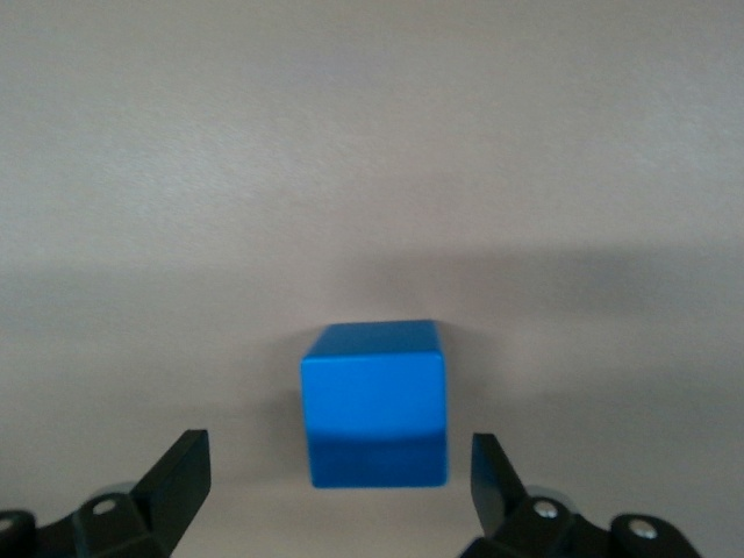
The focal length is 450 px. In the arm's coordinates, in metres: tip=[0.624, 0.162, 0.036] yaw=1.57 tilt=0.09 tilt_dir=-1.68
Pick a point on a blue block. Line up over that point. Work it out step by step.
Blue block: pixel (374, 400)
Going straight down, the gripper lands at: (345, 444)
Gap right in the image ≈ 0.012 m
Gap up in the image ≈ 0.021 m
Image right, in the arm's axes = (cos(yaw), sin(yaw)) = (cos(1.57), sin(1.57)) = (0.001, 1.000)
Image up, in the arm's axes = (-sin(yaw), cos(yaw)) = (-1.000, 0.001)
Move = gap right × image right + gap up × image up = 0.012 × (0.001, 1.000) + 0.021 × (-1.000, 0.001) = (-0.021, 0.012) m
New position = tip + move = (0.624, 0.162) + (-0.021, 0.012) = (0.603, 0.174) m
Distance to move = √((-0.021)² + 0.012²) = 0.024 m
Lined up already (within 0.02 m)? 0.024 ≥ 0.02, so no
